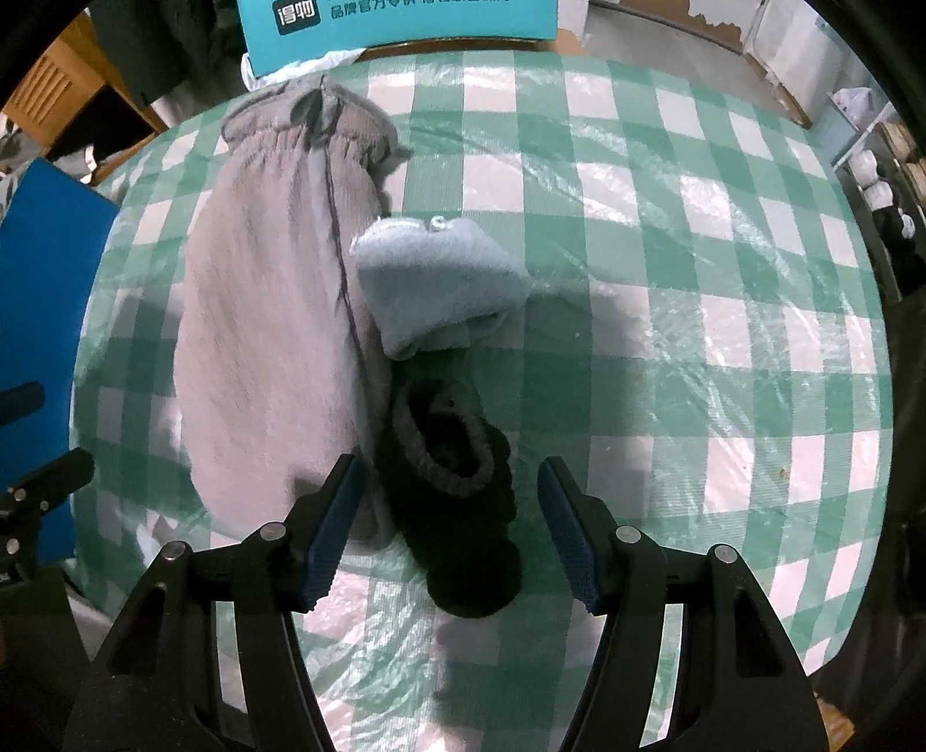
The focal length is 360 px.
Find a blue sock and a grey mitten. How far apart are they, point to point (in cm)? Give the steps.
Blue sock: at (440, 284), depth ≈ 10.7 cm
Grey mitten: at (267, 324), depth ≈ 12.3 cm
Gap across the image ≈ 6.7 cm
Depth gap = 12.3 − 10.7 = 1.6 cm
Total distance = √(gap across the image² + depth gap²) = √(6.7² + 1.6²) = 6.9 cm
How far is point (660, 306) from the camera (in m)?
0.141
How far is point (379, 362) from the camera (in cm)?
12.8
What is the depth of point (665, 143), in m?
0.142
